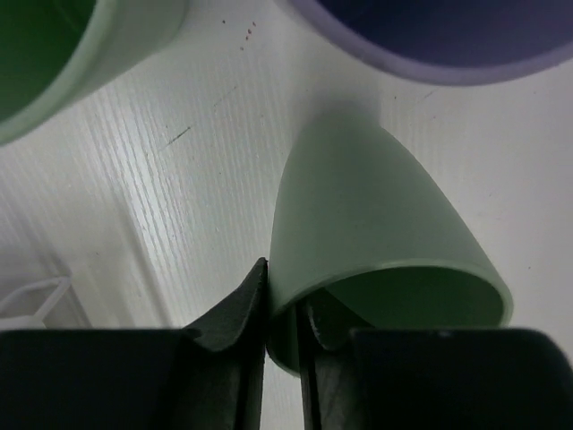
In this picture, the mouth-up green cup seen at column 64, row 48 is left of the gripper or right? Answer in a sentence.

The mouth-up green cup seen at column 64, row 48 is positioned to the gripper's left.

how far ahead along the gripper direction is the mouth-up green cup seen at column 64, row 48
A rough figure will do. Answer in a sentence.

In the gripper's forward direction, the gap from the tips to the mouth-up green cup seen at column 64, row 48 measures 55 mm.

